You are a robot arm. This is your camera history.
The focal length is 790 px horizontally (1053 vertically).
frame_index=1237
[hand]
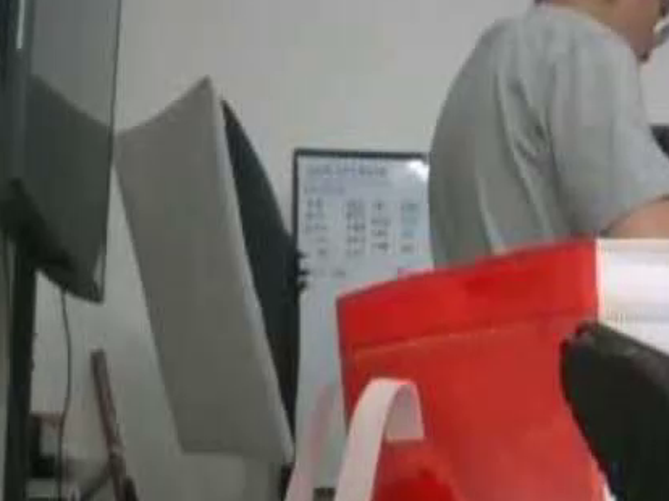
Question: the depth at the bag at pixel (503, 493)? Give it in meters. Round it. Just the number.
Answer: 0.3

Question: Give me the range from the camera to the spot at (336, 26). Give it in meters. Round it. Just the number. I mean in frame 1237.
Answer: 3.4

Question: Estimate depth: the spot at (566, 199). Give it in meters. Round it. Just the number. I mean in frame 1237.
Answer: 1.2

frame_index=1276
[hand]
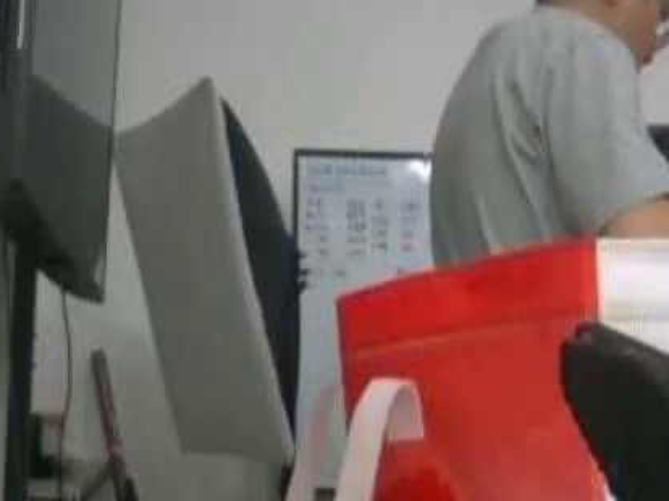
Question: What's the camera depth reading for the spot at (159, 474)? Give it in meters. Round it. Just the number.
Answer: 3.1

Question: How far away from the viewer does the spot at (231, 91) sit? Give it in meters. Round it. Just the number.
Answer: 3.3

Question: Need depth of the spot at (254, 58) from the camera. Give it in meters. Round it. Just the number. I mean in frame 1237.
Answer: 3.3

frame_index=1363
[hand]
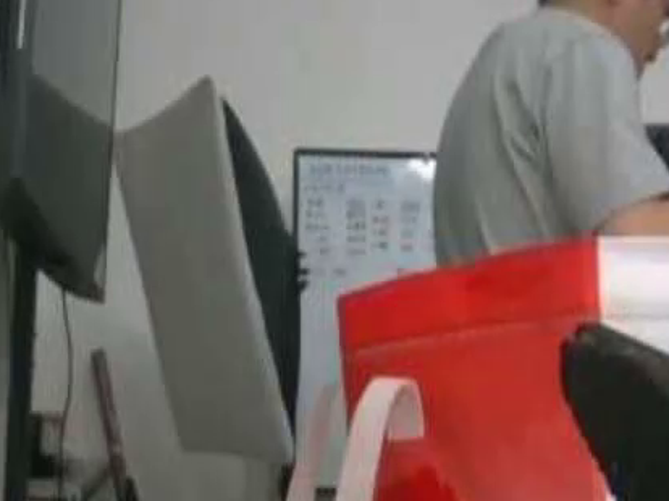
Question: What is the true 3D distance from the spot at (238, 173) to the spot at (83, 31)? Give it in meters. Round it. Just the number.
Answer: 0.7

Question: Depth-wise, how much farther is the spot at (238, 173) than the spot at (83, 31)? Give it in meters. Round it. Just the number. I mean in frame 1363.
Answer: 0.6

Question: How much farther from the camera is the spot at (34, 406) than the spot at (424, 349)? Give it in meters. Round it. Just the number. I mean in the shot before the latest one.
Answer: 2.5

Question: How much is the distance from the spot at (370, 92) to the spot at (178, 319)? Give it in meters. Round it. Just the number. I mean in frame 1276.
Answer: 1.6

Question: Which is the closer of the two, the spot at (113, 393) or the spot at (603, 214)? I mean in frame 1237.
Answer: spot at (603, 214)

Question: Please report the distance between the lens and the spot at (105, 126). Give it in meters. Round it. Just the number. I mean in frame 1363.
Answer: 1.5

